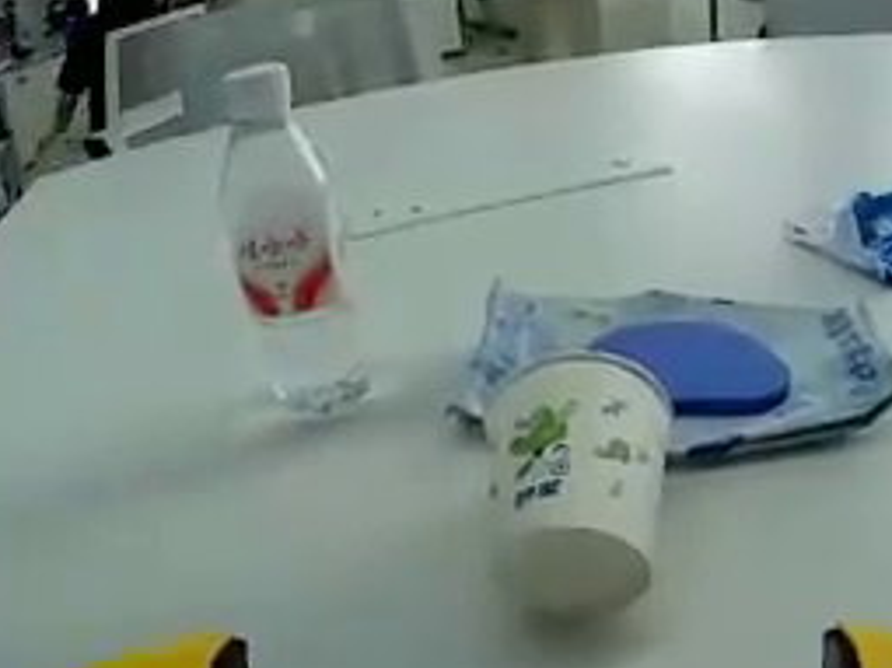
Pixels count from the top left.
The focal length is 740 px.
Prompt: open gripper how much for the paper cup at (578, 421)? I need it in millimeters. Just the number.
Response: 56

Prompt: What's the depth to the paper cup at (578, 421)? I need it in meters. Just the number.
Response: 0.255

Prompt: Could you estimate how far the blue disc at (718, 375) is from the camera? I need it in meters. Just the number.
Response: 0.353

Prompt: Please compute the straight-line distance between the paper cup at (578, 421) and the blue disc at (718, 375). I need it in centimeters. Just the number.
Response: 12.4

